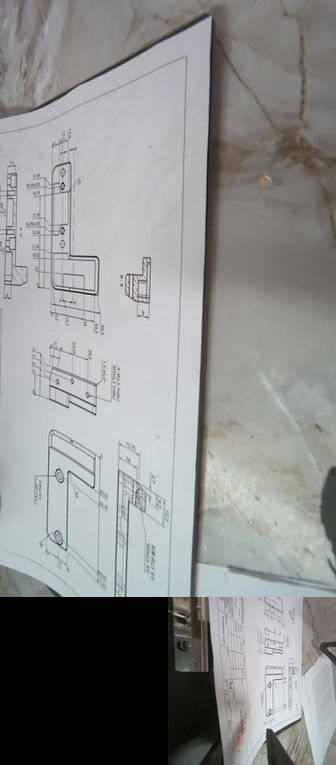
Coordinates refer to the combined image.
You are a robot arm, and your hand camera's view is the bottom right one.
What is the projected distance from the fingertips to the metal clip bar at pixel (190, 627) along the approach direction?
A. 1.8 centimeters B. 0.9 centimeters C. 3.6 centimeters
C

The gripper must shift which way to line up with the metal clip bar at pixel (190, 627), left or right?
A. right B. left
B

